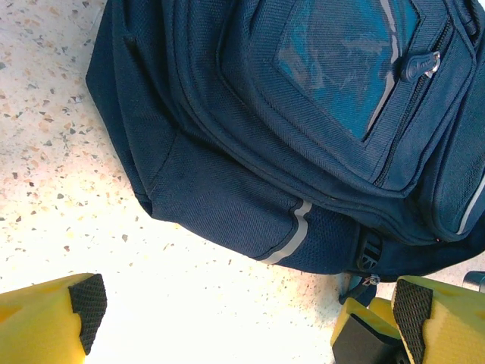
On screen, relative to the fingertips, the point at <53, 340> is lower.
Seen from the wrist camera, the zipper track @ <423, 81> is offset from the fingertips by 10 centimetres to the right.
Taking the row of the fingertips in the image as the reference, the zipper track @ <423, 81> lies above it.
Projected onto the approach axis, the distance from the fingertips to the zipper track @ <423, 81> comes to 12 centimetres.
